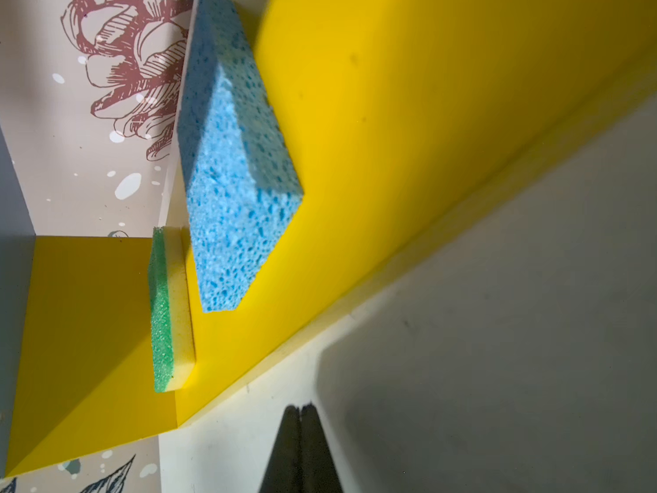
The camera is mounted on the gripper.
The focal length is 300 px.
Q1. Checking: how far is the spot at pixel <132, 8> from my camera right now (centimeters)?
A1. 29.0 centimeters

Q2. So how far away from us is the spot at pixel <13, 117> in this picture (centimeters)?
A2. 32.5 centimeters

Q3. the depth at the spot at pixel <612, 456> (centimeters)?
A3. 4.7 centimeters

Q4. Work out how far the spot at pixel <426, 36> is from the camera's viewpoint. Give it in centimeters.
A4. 5.8 centimeters

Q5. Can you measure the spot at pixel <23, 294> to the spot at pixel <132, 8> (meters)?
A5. 0.283 meters

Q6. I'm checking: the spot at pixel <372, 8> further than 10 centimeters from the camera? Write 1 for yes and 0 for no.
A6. 0

